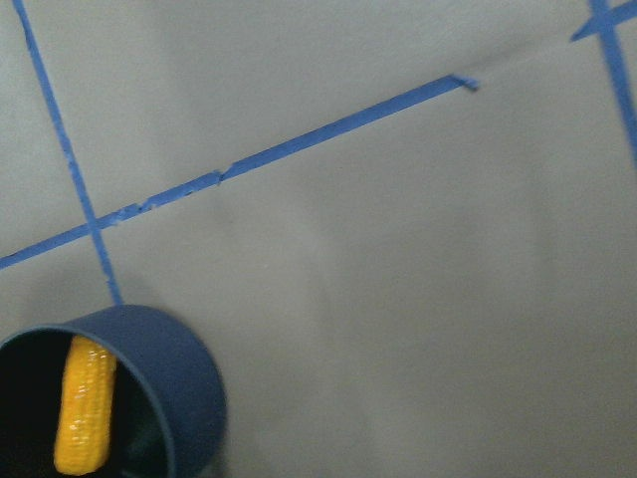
Query: I need the actual distance from the point at (140, 167) to the point at (34, 177), not the on-screen one. [cm]
Result: ~11.0 cm.
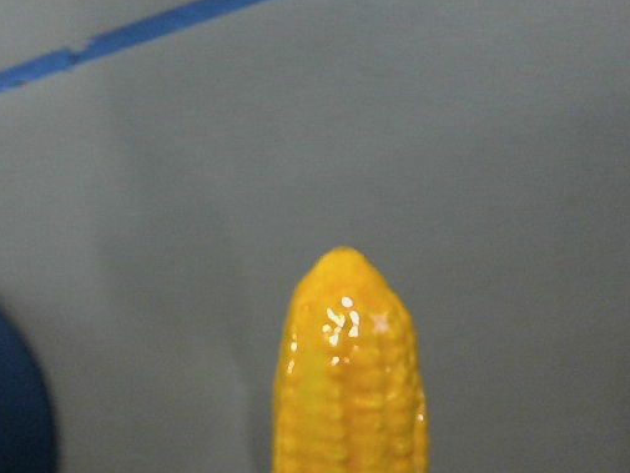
Query: I need the actual distance from the point at (8, 375) to the point at (61, 247), not the on-screen one. [cm]
Result: ~6.2 cm.
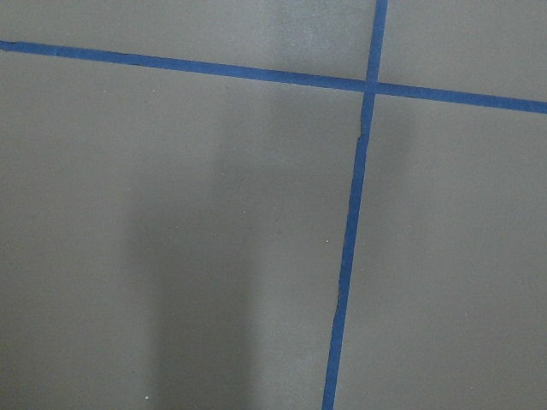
Query: I need the actual distance from the point at (332, 175) to the point at (214, 61), not the on-screen one. [cm]
Result: ~14.9 cm.
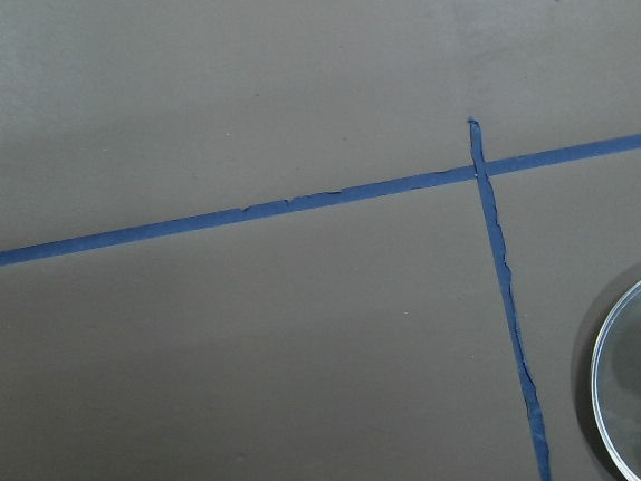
Query: I need the actual distance from the point at (404, 66) to the point at (3, 364), not the on-screen one. [cm]
Result: ~34.6 cm.
